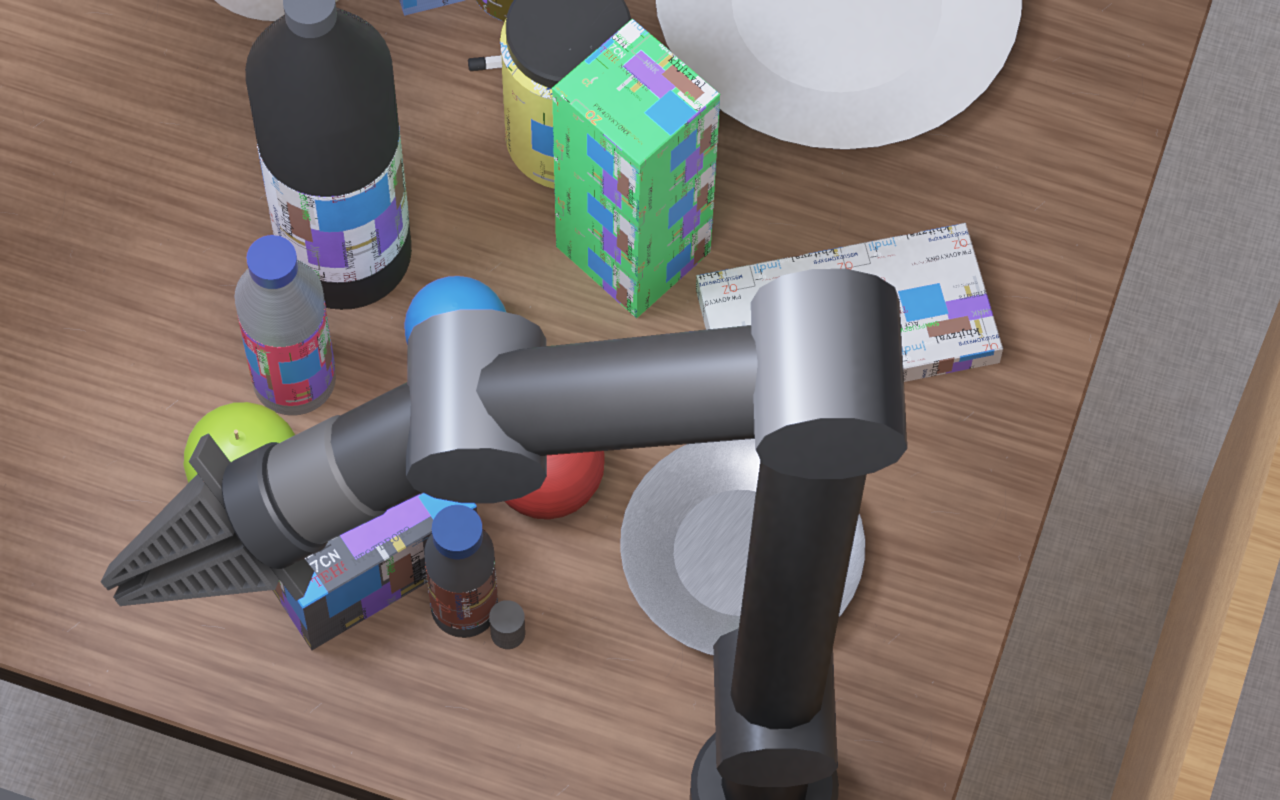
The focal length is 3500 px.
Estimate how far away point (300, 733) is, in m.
2.16
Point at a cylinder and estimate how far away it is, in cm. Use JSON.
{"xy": [507, 624], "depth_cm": 216.1}
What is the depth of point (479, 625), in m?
2.17
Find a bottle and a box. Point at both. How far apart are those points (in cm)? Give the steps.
Bottle: pixel (460, 572), depth ≈ 209.8 cm
Box: pixel (634, 167), depth ≈ 210.2 cm
Gap in the image plane ≈ 26.4 cm
Depth gap = 210.2 - 209.8 = 0.4 cm
Distance = sqrt(gap in the image plane^2 + depth gap^2) = sqrt(26.4^2 + 0.4^2) = 26.4 cm
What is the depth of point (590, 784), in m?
2.15
